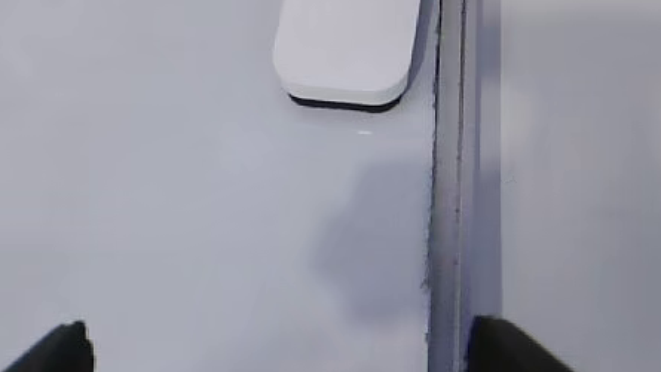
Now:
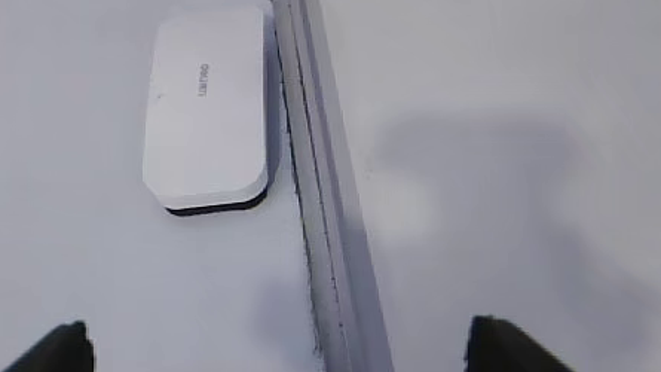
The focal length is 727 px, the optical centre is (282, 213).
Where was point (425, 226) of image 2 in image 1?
[572, 173]
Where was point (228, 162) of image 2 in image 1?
[367, 59]
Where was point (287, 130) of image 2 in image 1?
[436, 29]
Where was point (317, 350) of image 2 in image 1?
[424, 284]
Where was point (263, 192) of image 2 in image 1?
[398, 98]
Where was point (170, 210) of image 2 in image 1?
[294, 98]
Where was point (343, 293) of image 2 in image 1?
[465, 229]
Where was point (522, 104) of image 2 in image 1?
out of view
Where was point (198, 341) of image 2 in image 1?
[300, 245]
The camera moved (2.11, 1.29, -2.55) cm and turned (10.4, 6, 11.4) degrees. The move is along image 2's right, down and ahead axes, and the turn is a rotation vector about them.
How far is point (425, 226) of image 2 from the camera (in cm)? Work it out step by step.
In image 1: (572, 173)
Lens distortion: small
Corrected for the turn = (572, 173) rotated by (-10.4, -6, -11.4) degrees = (487, 256)
Disparity in x = 487 − 425 = 62 px
Pixels from centre = 487 − 282 = 205 px
Depth = (focal length × move right − pixels from centre × move ahead) / disparity = (727 × 2.11 − 205 × (-2.55)) / 62 = (1533.97 − (-522.75)) / 62 = 2056.72 / 62 = 33.2 cm
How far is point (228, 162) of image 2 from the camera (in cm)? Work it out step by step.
In image 1: (367, 59)
Lens distortion: small
Corrected for the turn = (367, 59) rotated by (-10.4, -6, -11.4) degrees = (271, 187)
Disparity in x = 271 − 228 = 43 px
Pixels from centre = 271 − 282 = -11 px
Depth = (focal length × move right − pixels from centre × move ahead) / disparity = (727 × 2.11 − (-11) × (-2.55)) / 43 = (1533.97 − 28.05) / 43 = 1505.92 / 43 = 35.0 cm
